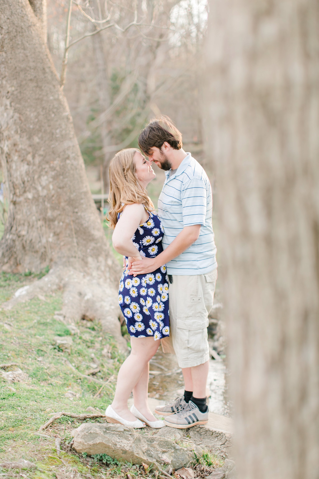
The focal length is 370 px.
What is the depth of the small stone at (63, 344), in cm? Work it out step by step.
Opposite edges: (53, 340), (72, 340)
True size ≈ 19.2 cm
Size in pixels = 72 - 53 = 19 px
Distance from the camera = focal length * true size / size in pixels = 370 * 19.2 / 19 = 373.9 cm
